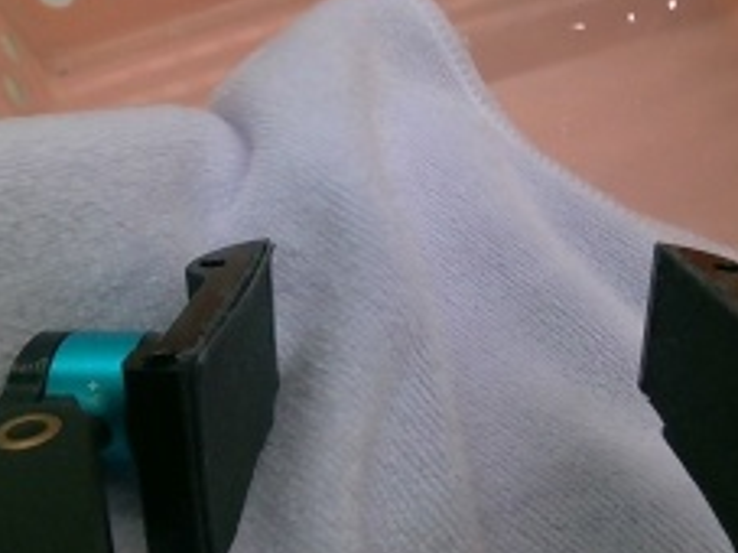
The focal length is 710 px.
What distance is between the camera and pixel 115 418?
0.077 meters

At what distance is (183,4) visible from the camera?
0.208 meters

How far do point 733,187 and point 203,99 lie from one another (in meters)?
0.147

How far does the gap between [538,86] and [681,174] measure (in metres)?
0.045

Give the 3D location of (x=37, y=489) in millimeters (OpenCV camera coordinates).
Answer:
(-28, 18, 60)

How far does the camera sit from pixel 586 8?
201 millimetres

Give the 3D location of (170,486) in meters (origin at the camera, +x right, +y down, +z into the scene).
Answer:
(-0.020, 0.021, 0.072)

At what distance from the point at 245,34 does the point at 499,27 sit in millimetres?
75

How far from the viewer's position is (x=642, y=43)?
0.638ft

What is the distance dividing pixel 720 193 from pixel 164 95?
0.509 ft

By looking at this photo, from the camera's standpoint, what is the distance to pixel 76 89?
210 mm

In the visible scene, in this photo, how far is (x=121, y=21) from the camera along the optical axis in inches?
8.13

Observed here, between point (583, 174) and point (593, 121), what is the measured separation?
0.055 feet

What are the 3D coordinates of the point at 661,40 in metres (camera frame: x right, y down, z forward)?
(0.083, -0.067, 0.194)

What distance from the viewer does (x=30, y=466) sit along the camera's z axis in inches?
2.47

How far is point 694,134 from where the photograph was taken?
0.183m

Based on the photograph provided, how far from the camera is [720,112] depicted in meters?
0.184
